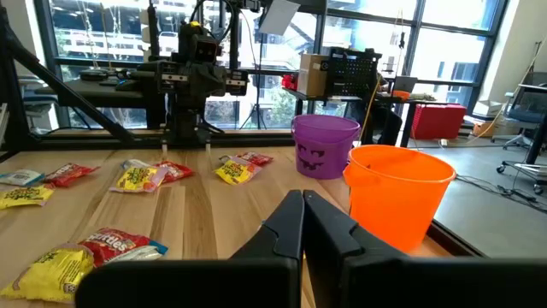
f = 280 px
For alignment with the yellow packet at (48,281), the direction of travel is left.
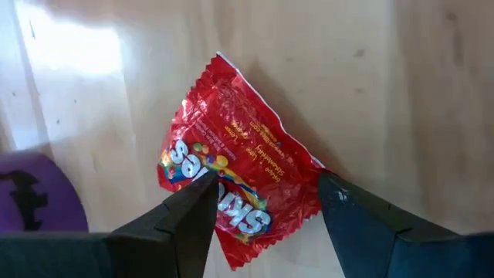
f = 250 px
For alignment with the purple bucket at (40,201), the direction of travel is left.
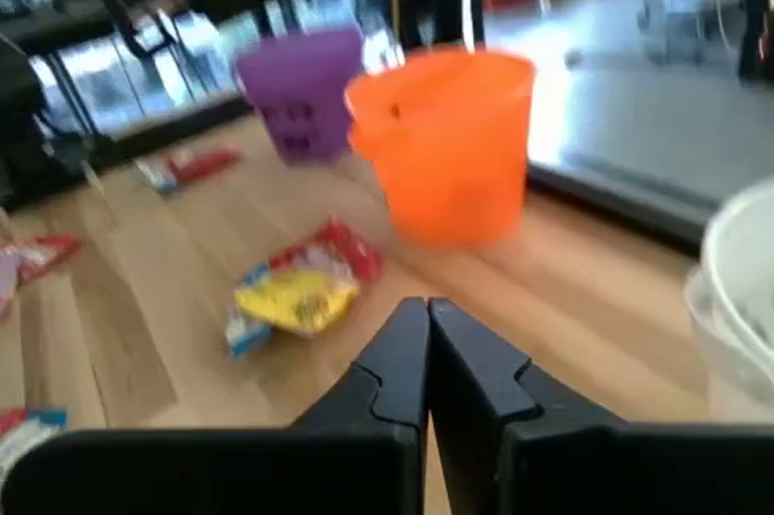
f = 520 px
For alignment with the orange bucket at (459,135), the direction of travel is right.
